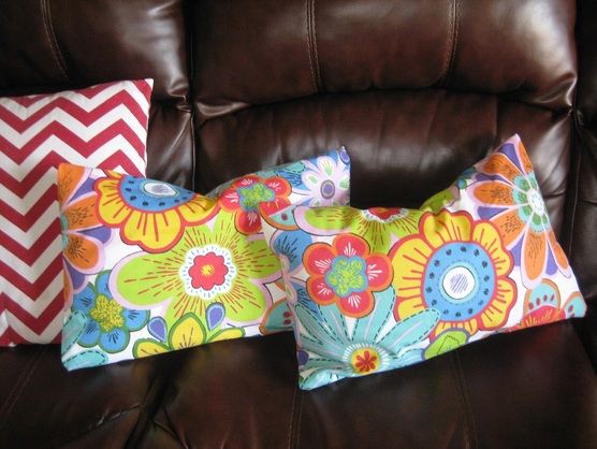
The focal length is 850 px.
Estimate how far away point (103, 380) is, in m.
1.379
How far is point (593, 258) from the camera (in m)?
1.505
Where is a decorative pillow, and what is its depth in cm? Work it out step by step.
Pixel: (422, 271)
Opposite edges: (290, 306), (554, 239)
Size in the image = √((554 − 290)² + (306 − 239)²) = 272 px
Real size ≈ 42.0 cm
Distance = focal length × real size / size in the image = 850 × 42.0 / 272 = 131.2 cm
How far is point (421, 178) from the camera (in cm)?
153.9
